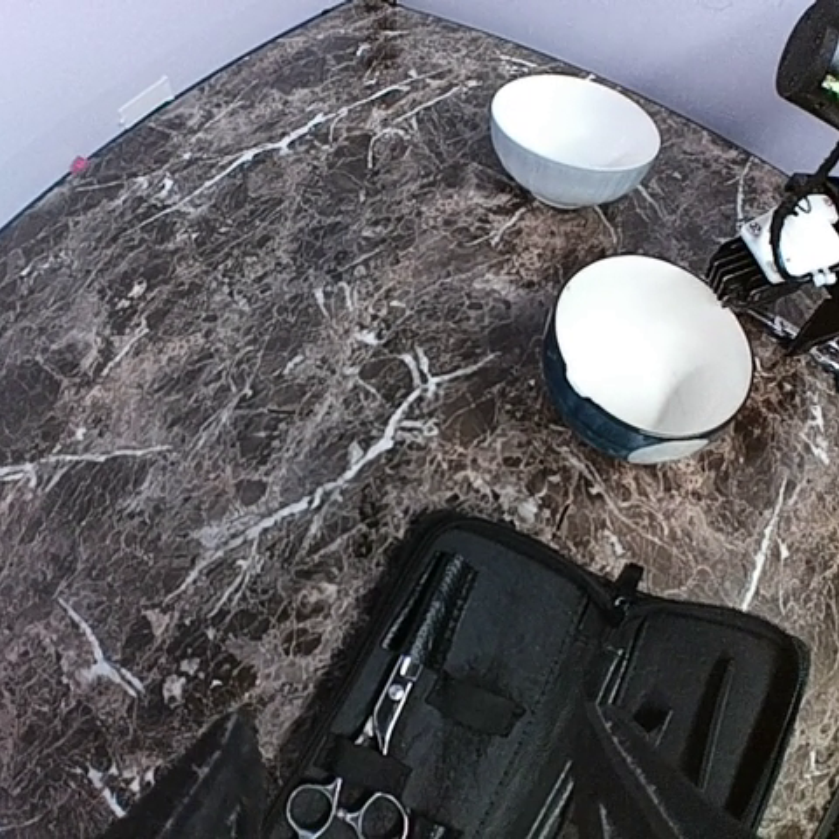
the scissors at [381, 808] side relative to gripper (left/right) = Left
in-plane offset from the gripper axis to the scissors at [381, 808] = Left by 1cm and down by 16cm
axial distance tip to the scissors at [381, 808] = 8cm
